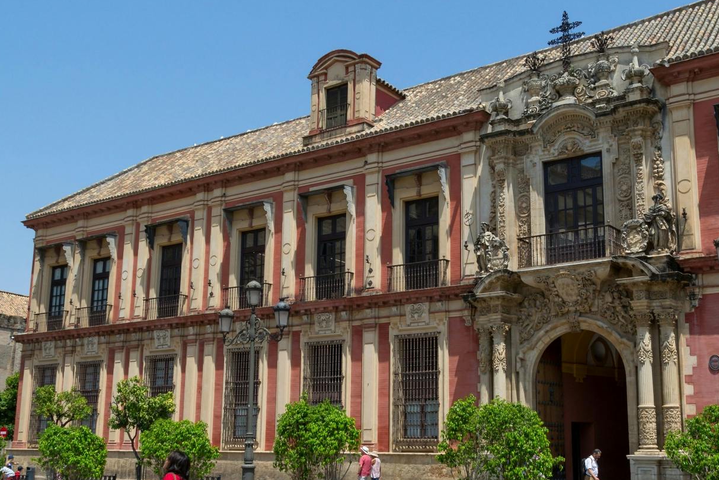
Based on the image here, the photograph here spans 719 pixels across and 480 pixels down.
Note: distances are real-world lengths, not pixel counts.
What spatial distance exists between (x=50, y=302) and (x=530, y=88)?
2153 centimetres

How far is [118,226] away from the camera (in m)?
32.5

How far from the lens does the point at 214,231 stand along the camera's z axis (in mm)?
29376

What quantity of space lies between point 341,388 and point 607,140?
1022cm

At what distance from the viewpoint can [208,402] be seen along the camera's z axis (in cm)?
2781

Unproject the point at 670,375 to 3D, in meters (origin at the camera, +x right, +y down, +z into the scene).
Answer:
(6.94, 3.02, 18.83)

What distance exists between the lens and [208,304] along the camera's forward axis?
28810 mm

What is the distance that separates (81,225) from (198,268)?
7.01m

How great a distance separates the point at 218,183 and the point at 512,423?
761 inches

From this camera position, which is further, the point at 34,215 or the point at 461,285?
the point at 34,215

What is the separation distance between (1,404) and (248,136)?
1953cm

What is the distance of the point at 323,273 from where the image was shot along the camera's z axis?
26.5 m

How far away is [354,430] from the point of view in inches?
562

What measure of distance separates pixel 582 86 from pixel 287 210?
10254 mm

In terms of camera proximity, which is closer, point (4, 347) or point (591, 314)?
point (591, 314)

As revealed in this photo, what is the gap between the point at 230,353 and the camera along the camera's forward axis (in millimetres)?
27608

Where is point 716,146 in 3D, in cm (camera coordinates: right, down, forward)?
(820, -216, 1936)

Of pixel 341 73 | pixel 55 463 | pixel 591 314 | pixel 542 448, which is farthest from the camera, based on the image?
pixel 341 73

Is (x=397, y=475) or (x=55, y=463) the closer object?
(x=55, y=463)

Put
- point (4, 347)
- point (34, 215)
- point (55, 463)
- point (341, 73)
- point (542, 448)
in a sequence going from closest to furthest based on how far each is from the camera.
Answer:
point (542, 448) → point (55, 463) → point (341, 73) → point (34, 215) → point (4, 347)

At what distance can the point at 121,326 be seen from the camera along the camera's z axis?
3092 cm

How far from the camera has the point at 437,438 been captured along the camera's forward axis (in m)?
22.7

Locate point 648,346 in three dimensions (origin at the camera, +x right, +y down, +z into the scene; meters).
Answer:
(6.54, 2.40, 19.16)
